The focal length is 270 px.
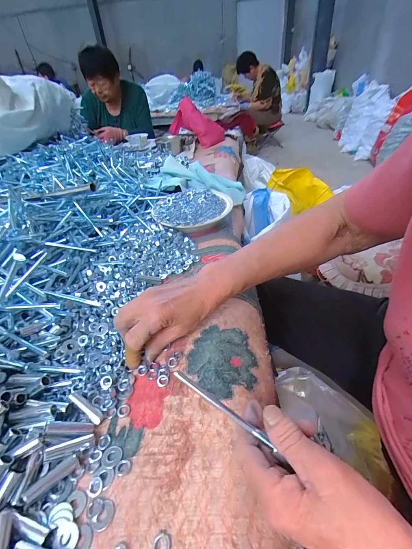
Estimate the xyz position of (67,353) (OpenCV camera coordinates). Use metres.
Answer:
(-0.167, 0.095, 0.322)

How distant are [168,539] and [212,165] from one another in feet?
3.07

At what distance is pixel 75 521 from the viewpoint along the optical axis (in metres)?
0.21

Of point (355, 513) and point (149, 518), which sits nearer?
point (355, 513)

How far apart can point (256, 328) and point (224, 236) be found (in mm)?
224

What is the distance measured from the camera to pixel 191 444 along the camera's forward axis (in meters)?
0.25

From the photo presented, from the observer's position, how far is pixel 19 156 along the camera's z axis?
0.73 m

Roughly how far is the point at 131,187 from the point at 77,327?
0.40 m

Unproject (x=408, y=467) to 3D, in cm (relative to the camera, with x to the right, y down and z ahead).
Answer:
(19.5, 18.6, 25.7)

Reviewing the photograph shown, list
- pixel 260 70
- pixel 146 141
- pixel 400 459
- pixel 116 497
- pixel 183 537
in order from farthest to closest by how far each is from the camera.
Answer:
pixel 260 70, pixel 146 141, pixel 400 459, pixel 116 497, pixel 183 537

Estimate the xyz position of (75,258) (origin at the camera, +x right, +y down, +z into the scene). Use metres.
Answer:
(-0.213, -0.026, 0.435)

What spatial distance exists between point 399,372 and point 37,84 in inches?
39.74

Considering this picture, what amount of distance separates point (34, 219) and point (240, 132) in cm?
218.4

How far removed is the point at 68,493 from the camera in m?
0.23

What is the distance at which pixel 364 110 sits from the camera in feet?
6.92

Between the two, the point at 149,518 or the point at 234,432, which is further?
the point at 234,432

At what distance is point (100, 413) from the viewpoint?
0.27 metres

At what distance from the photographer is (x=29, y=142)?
772mm

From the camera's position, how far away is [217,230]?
556mm

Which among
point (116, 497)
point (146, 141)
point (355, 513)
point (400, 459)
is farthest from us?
point (146, 141)

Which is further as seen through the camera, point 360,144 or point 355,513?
point 360,144

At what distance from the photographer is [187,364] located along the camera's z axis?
316 mm

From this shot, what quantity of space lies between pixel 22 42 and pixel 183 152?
176.1 centimetres
